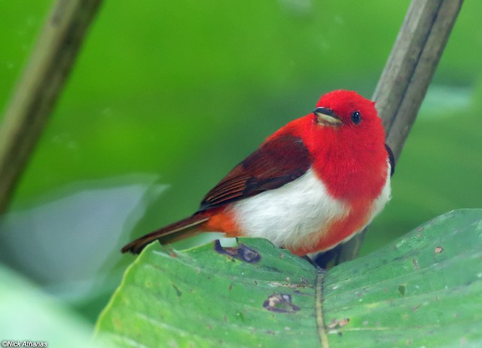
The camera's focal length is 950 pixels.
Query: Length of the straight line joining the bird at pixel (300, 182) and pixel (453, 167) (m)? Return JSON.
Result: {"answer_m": 0.056}
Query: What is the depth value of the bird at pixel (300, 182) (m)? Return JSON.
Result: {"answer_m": 0.350}
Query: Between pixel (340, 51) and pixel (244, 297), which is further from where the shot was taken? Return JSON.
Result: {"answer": "pixel (340, 51)"}
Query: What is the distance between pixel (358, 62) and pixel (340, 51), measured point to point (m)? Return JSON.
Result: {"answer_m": 0.010}
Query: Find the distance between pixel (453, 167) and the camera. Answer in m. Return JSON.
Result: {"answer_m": 0.347}
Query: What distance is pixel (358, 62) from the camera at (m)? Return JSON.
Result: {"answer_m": 0.363}
